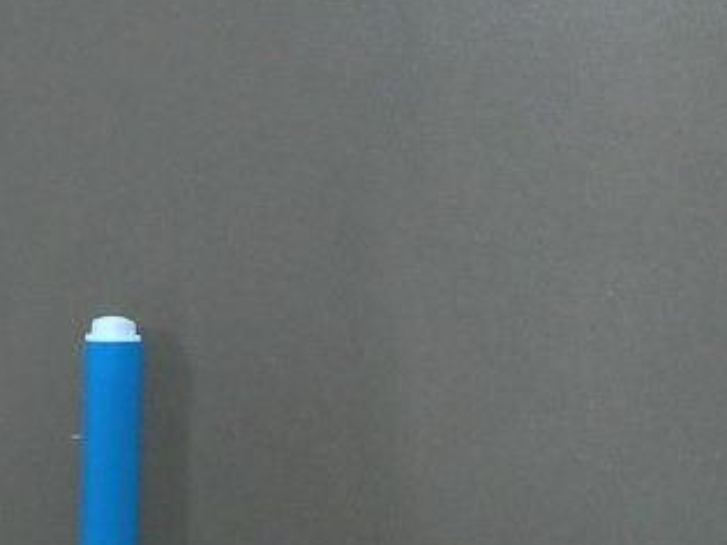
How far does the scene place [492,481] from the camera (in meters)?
0.283

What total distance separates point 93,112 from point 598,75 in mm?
136

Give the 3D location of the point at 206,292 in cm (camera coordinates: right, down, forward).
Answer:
(-4.2, 0.5, 28.6)

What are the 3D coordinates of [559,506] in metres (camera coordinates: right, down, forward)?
(0.050, 0.060, 0.283)

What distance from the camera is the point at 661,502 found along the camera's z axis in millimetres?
282

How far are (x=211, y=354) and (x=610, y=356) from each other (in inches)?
4.10

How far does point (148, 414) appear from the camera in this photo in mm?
285

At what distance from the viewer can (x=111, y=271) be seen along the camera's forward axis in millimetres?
286

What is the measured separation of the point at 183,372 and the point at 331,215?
2.29 inches

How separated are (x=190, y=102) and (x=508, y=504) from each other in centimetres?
13.6

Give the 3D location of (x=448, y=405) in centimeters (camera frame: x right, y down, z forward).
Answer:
(2.2, 3.5, 28.4)

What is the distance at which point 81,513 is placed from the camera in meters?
0.275

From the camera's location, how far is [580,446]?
283 millimetres

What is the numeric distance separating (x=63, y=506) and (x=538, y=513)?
12.6 centimetres

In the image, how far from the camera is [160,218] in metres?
0.287

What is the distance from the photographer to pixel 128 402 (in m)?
0.274

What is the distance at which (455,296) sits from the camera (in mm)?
285

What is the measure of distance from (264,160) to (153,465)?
88 millimetres
